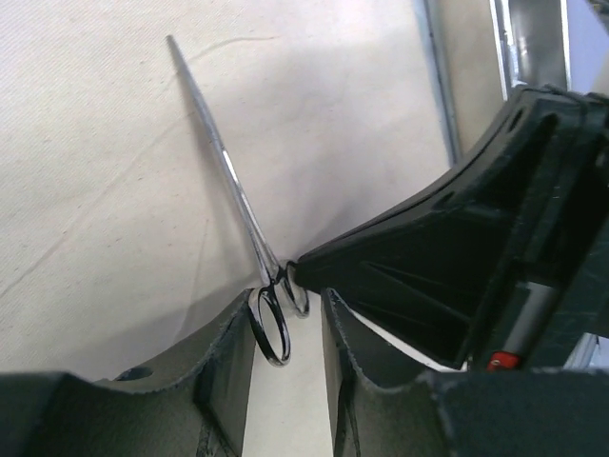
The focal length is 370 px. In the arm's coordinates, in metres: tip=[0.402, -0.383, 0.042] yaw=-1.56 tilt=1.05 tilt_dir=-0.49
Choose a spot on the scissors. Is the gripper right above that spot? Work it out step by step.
Scissors: pixel (280, 289)
Spot straight below the gripper: (262, 287)
Gap right in the image ≈ 0.011 m
Gap up in the image ≈ -0.002 m
Image right, in the arm's axes = (cos(yaw), sin(yaw)) = (cos(-1.56), sin(-1.56)) = (0.011, -1.000)
Image up, in the arm's axes = (-sin(yaw), cos(yaw)) = (1.000, 0.011)
Move = gap right × image right + gap up × image up = 0.011 × (0.011, -1.000) + (-0.002) × (1.000, 0.011) = (-0.002, -0.011) m
Target = tip + move = (0.402, -0.383) + (-0.002, -0.011) = (0.400, -0.394) m
Distance to move = √((-0.002)² + (-0.011)²) = 0.011 m
Lined up (within 0.02 m)? 0.011 < 0.02, so yes
